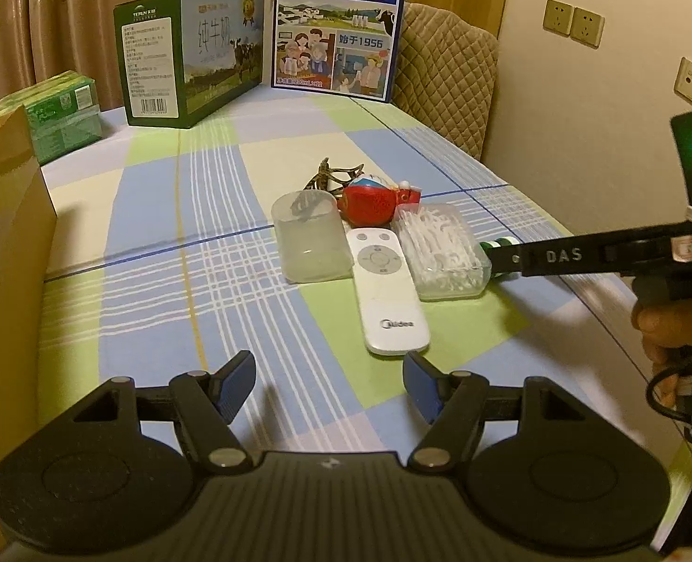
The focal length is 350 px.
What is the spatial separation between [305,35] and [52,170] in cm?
46.7

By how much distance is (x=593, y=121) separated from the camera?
0.614m

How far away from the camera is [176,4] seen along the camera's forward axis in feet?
0.969

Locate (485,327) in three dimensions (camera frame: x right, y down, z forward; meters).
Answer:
(0.100, 0.034, 0.236)

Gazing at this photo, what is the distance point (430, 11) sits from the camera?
22.97 inches

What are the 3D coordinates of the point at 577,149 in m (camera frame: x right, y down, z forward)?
(0.579, -0.319, 0.683)

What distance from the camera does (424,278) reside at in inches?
9.35

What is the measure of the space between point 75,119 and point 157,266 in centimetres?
32.9

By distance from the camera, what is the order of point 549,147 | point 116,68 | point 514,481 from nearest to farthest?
1. point 514,481
2. point 549,147
3. point 116,68

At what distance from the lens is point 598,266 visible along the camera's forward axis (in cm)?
14.2

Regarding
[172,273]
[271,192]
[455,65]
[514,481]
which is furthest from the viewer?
[455,65]

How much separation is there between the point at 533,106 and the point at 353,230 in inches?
31.67

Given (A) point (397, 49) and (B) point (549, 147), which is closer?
(A) point (397, 49)

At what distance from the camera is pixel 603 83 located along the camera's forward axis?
54.6 cm

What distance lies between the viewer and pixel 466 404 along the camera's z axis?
8.0 cm

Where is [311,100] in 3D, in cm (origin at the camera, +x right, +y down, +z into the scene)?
(-5.7, -30.7, 54.1)

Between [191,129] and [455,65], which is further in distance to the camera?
[455,65]

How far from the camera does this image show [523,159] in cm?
84.6

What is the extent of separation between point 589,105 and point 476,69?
299mm

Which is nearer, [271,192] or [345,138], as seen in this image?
[271,192]

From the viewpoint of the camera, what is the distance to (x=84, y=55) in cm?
83.7

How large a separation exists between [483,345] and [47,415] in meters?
0.287

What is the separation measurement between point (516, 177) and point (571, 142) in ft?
0.701
